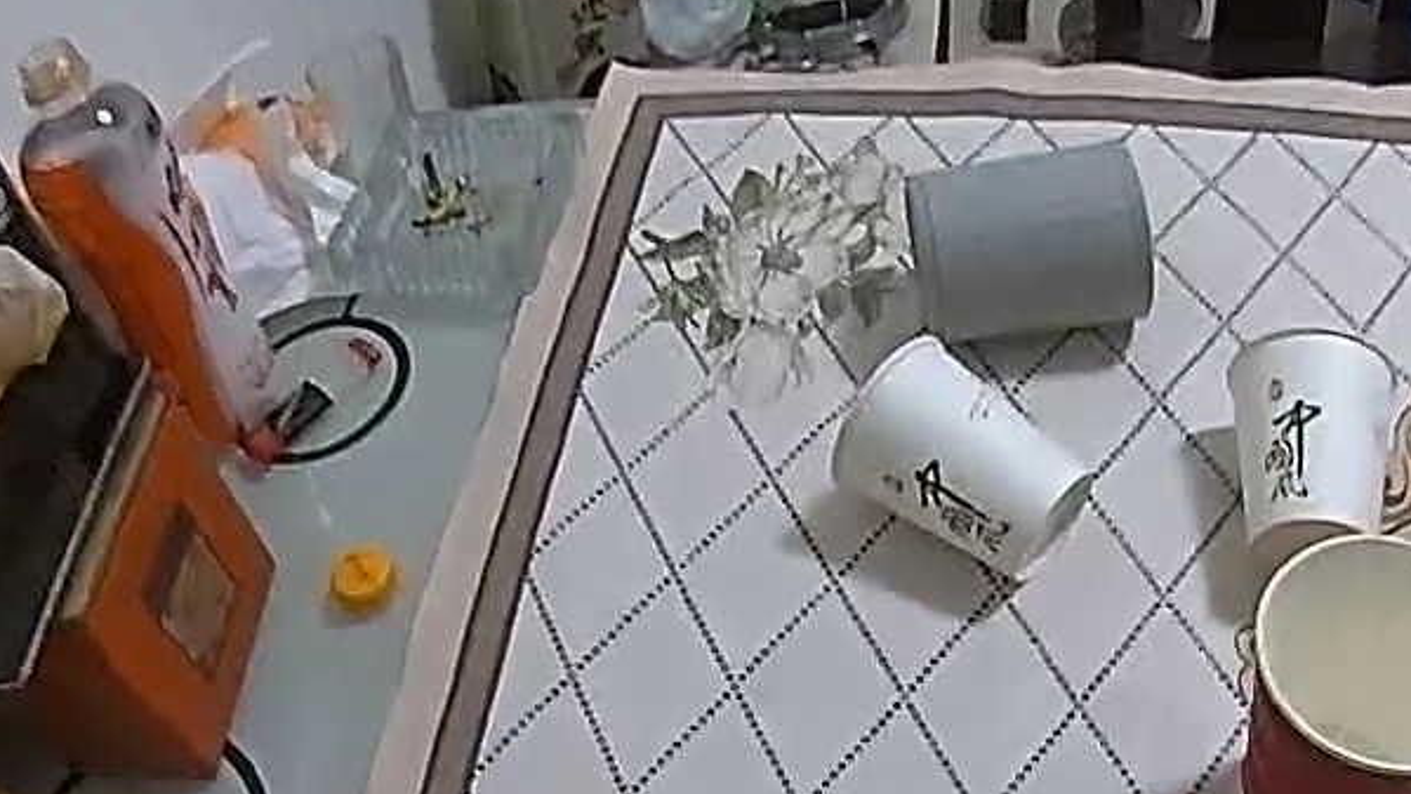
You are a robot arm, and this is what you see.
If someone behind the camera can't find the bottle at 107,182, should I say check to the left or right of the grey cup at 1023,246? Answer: Left
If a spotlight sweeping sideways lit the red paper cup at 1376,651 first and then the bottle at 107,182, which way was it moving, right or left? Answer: Left
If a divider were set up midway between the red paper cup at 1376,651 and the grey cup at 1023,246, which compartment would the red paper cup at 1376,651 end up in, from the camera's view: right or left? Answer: Right
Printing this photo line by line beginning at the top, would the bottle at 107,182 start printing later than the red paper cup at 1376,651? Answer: No
